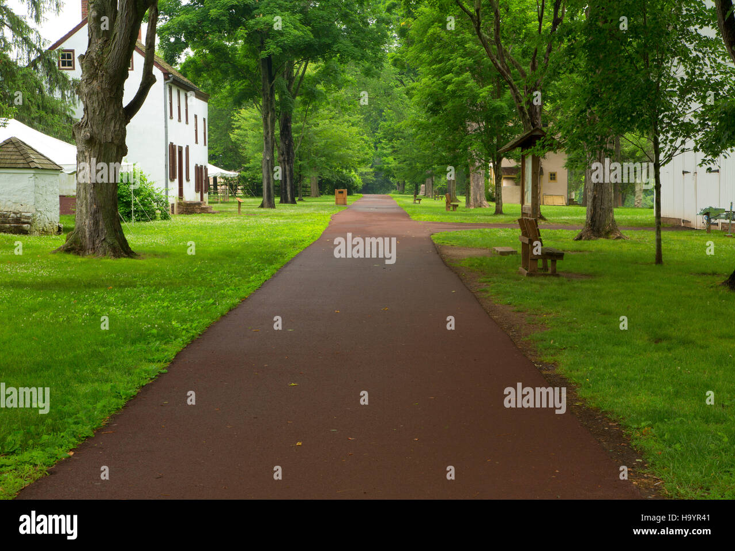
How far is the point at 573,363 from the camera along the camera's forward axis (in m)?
7.40

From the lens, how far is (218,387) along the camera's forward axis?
6.59 metres

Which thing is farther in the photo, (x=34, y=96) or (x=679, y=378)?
(x=34, y=96)

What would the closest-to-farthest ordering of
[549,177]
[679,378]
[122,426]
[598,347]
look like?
[122,426] → [679,378] → [598,347] → [549,177]

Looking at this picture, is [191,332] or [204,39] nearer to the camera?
[191,332]

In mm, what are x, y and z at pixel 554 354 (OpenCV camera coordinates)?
(2006, 851, 7894)

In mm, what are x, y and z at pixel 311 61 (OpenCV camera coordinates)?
(-3582, -13580, 46550)

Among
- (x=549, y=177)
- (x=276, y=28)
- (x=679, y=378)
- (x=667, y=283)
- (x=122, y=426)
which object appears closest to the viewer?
(x=122, y=426)

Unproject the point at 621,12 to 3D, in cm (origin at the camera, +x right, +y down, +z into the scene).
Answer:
(481, -498, 1395)

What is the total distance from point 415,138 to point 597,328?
36.7 meters

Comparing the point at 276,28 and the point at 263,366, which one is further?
the point at 276,28

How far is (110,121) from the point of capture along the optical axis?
16495 mm

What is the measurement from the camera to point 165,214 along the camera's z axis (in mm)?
31875

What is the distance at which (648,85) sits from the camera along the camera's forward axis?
540 inches

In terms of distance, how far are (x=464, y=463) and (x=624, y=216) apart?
36193 mm

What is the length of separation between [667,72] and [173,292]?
33.6 ft

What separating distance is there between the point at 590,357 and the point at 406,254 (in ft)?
35.6

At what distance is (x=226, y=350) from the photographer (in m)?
8.09

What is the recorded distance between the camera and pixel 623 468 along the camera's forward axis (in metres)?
4.66

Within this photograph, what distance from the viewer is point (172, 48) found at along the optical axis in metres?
39.5

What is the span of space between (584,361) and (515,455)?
280 cm

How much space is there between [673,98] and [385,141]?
173 ft
